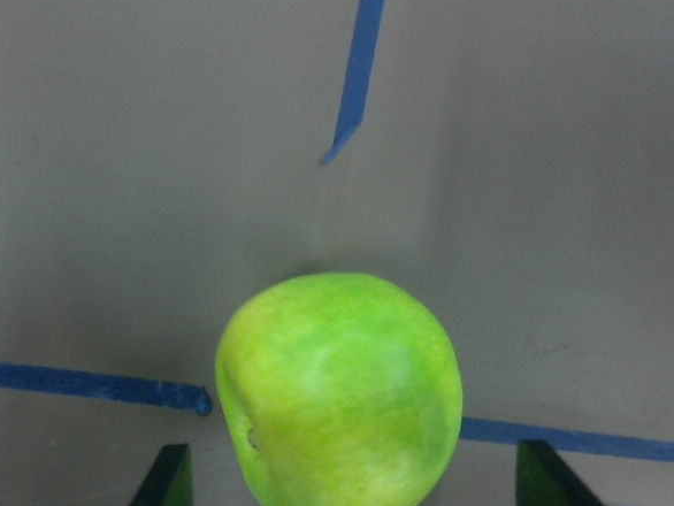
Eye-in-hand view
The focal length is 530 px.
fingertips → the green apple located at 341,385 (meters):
0.024
